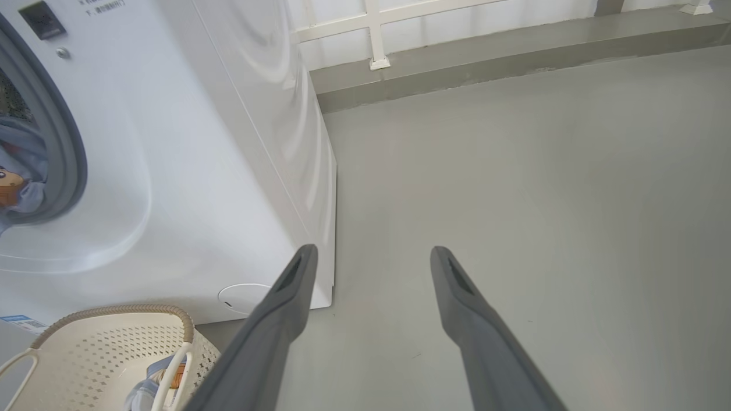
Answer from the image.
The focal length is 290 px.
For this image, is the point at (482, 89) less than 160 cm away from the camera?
yep
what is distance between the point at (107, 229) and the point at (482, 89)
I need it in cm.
~96.8 cm
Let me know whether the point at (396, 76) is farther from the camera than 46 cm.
yep
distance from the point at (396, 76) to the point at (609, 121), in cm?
~59.2 cm
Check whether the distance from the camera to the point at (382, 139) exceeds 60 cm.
yep
